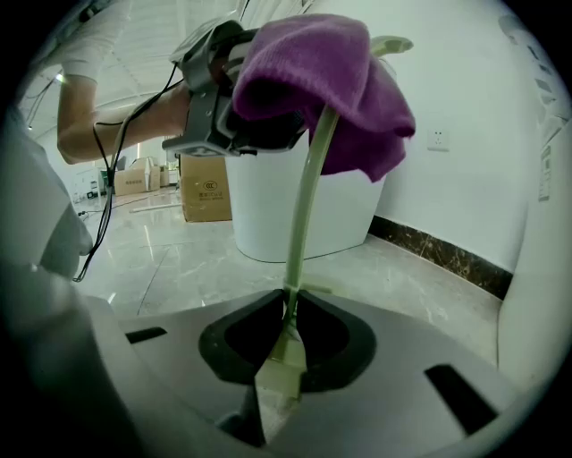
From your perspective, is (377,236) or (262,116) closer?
(262,116)

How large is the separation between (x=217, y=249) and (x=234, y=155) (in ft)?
1.071

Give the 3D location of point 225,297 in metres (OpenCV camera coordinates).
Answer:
(-0.115, 0.133, 0.218)

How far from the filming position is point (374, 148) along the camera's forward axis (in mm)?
80

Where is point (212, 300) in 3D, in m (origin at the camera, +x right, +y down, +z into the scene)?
(-0.137, 0.135, 0.206)

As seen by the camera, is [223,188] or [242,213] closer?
[242,213]

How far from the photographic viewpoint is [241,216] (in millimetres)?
312

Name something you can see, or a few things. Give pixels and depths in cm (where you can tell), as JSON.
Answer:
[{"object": "box", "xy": [206, 187], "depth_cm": 58.3}, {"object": "brush", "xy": [304, 197]}, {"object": "socket", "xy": [436, 140]}]

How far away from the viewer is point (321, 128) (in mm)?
73

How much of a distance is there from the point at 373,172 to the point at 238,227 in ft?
1.049

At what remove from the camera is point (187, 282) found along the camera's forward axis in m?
0.233

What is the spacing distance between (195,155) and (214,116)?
6.8cm

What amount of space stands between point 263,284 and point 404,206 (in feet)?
2.000

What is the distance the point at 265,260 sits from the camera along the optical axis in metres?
0.342

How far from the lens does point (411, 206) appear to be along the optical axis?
0.430 meters

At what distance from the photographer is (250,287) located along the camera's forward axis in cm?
25.2

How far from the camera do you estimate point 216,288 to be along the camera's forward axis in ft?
0.773

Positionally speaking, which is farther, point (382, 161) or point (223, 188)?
point (223, 188)
